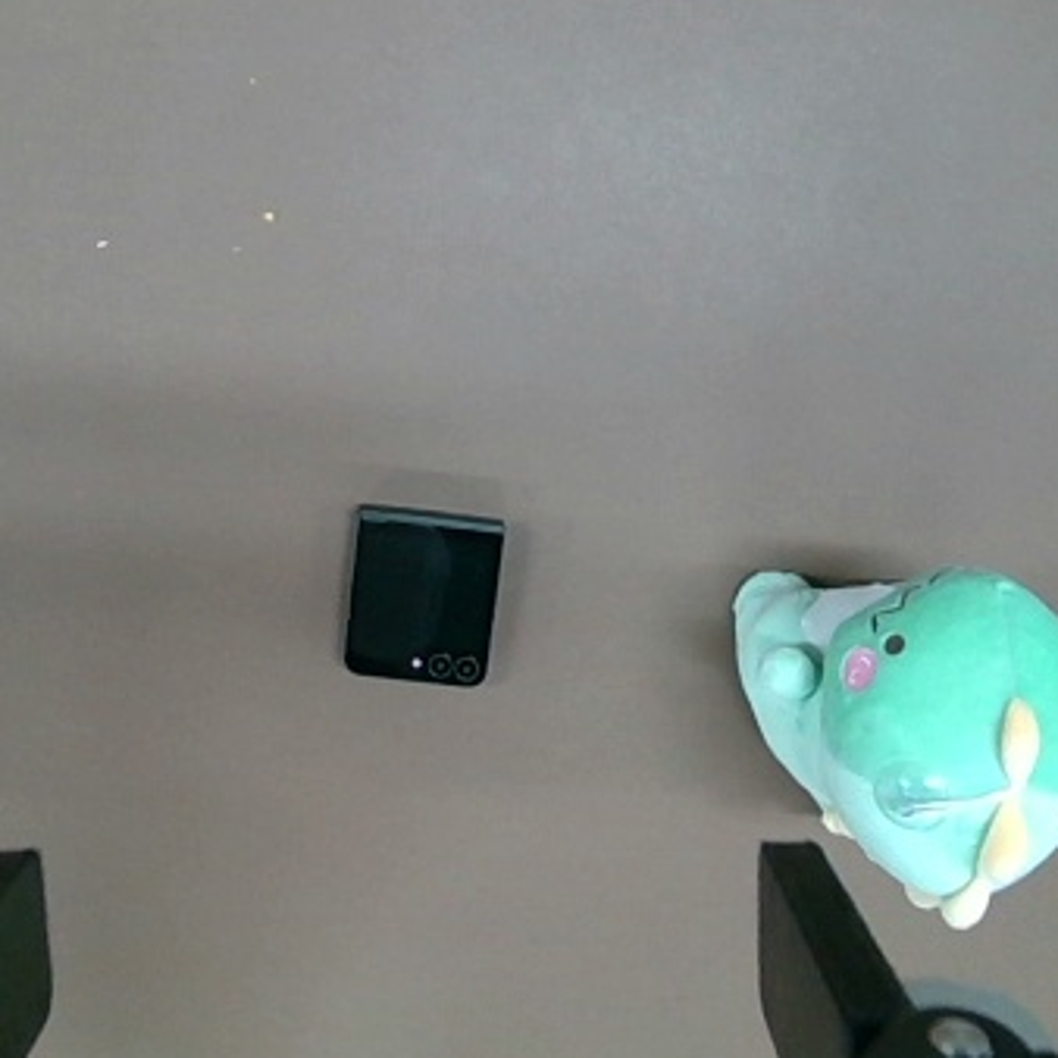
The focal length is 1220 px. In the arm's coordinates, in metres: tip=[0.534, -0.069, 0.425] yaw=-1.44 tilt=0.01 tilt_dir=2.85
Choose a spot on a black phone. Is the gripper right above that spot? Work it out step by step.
Black phone: pixel (424, 564)
Where the gripper would land: (456, 439)
Gap right in the image ≈ -0.016 m
Gap up in the image ≈ -0.059 m
Image right, in the arm's axes = (cos(yaw), sin(yaw)) = (cos(-1.44), sin(-1.44)) = (0.130, -0.991)
Image up, in the arm's axes = (-sin(yaw), cos(yaw)) = (0.991, 0.130)
Move = gap right × image right + gap up × image up = -0.016 × (0.130, -0.991) + (-0.059) × (0.991, 0.130) = (-0.061, 0.008) m
Goal = tip + move = (0.534, -0.069) + (-0.061, 0.008) = (0.473, -0.061) m
Distance to move = √((-0.061)² + 0.008²) = 0.062 m
Lined up (within 0.02 m)? 0.062 ≥ 0.02, so no
